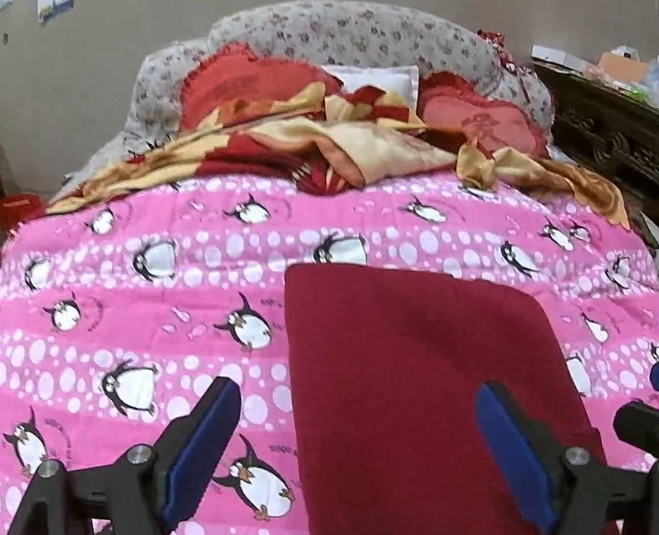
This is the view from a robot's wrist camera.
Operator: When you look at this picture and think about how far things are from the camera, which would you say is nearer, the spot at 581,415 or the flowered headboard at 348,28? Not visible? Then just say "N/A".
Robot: The spot at 581,415
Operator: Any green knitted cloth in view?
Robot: No
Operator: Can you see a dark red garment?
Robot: Yes
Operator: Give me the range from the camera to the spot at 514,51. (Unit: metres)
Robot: Roughly 1.133 meters
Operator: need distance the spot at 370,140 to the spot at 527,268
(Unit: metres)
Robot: Roughly 0.245 meters
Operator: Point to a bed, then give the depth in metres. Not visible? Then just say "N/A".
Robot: 85,355, 0.248 meters
